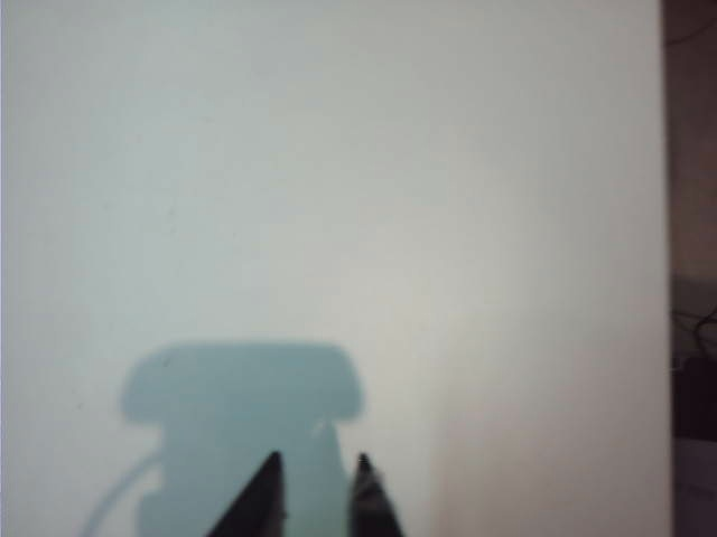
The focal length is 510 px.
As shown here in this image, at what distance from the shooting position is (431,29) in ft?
0.733

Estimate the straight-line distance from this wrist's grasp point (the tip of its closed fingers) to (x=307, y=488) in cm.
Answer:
9.7

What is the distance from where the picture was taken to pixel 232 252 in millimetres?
199

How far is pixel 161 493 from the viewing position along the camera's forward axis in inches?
7.12

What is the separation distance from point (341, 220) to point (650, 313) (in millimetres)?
127

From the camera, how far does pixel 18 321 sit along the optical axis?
191mm

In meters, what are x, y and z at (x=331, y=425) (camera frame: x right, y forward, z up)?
(-0.014, 0.187, -0.057)

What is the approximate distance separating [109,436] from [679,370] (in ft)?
2.642

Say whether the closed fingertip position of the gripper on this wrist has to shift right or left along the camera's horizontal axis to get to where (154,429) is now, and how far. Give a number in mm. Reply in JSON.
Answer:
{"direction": "left", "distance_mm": 68}

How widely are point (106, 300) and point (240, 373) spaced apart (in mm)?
58

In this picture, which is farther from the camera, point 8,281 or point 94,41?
point 94,41

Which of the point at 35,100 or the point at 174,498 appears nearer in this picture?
the point at 174,498

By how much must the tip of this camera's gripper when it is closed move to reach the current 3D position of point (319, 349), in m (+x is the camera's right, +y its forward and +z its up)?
(-0.009, 0.098, 0.008)

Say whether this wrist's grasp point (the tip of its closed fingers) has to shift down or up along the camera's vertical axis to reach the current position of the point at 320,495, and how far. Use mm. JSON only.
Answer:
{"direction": "down", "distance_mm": 43}

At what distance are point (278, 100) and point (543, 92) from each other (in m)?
0.113

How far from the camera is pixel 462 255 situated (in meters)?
0.202

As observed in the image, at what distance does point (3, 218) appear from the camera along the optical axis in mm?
199

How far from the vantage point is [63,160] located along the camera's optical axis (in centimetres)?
20.5

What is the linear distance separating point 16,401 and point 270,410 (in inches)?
3.63

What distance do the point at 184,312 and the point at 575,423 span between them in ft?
0.501

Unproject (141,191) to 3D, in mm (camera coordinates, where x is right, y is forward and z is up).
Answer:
(-90, 203, 31)

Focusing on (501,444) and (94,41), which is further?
(94,41)

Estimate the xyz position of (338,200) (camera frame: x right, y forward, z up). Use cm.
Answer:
(-1.2, 20.5, 2.8)

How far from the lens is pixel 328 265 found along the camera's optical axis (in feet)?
0.655

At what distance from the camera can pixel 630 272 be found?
0.203 meters
